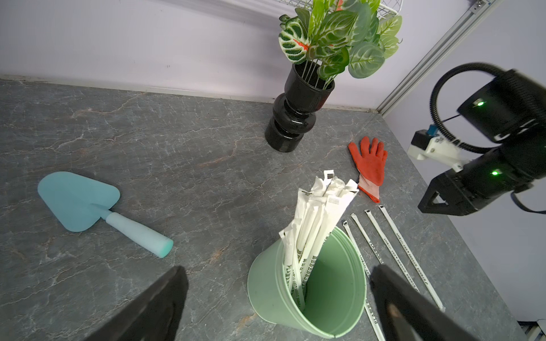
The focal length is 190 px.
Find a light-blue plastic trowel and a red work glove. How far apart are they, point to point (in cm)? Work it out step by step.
Light-blue plastic trowel: pixel (78, 200), depth ≈ 28.6 cm
Red work glove: pixel (369, 165), depth ≈ 55.8 cm
Difference across the image ≈ 56.9 cm
Depth difference = 55.8 − 28.6 = 27.2 cm
Distance = √(difference across the image² + depth difference²) = √(56.9² + 27.2²) = 63.1 cm
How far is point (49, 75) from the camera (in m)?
0.39
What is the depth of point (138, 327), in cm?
6.4
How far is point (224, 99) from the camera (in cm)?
51.1
